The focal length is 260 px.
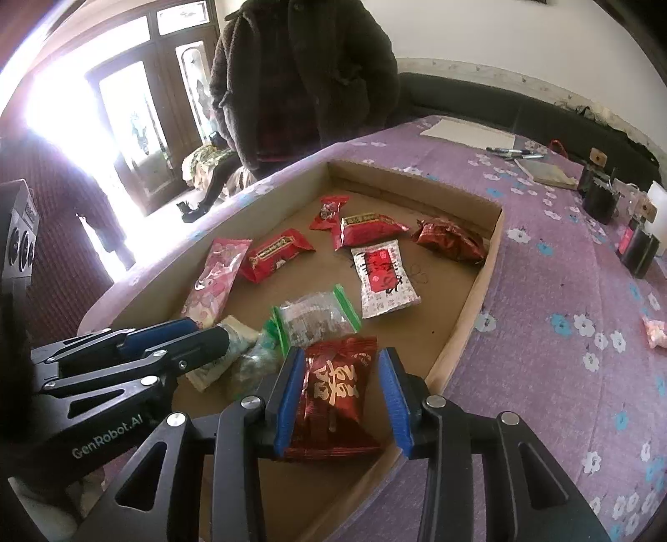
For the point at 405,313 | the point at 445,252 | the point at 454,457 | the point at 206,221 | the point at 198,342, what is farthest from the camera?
the point at 206,221

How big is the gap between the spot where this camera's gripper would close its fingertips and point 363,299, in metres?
0.049

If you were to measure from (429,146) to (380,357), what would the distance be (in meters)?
0.406

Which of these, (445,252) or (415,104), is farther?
(415,104)

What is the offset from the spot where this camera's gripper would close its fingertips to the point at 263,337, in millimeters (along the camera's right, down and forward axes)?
(-48, -6, 22)

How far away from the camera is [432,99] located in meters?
1.110

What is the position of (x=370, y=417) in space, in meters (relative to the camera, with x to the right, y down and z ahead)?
(0.017, 0.070, 0.126)

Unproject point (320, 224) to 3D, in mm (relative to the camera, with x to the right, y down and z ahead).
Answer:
(-18, -58, 235)

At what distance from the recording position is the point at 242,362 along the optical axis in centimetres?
13.4

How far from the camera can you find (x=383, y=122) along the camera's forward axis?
0.571 meters

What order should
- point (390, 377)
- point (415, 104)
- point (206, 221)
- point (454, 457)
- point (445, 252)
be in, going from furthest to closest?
point (415, 104), point (206, 221), point (445, 252), point (390, 377), point (454, 457)

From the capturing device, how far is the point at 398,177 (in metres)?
0.233

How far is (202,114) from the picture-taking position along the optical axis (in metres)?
2.125

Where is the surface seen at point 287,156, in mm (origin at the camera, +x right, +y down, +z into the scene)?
(-137, -342, 605)

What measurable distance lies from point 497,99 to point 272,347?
60.73 inches

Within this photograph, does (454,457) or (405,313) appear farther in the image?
(405,313)

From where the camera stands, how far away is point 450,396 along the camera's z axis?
0.128 m

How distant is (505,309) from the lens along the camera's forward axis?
160 millimetres

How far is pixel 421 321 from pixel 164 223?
8.310 feet

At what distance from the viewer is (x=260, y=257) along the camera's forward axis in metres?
0.192

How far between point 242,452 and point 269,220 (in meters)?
0.223

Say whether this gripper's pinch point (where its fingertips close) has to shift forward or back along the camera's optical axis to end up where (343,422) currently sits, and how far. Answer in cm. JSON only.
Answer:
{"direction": "back", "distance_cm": 2.3}

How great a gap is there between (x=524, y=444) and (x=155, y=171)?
3.156 m

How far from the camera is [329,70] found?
0.427 metres

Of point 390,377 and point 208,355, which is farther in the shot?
point 208,355

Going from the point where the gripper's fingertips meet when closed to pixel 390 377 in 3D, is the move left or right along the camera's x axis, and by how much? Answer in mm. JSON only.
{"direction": "right", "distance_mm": 18}

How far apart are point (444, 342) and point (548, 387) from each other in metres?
0.084
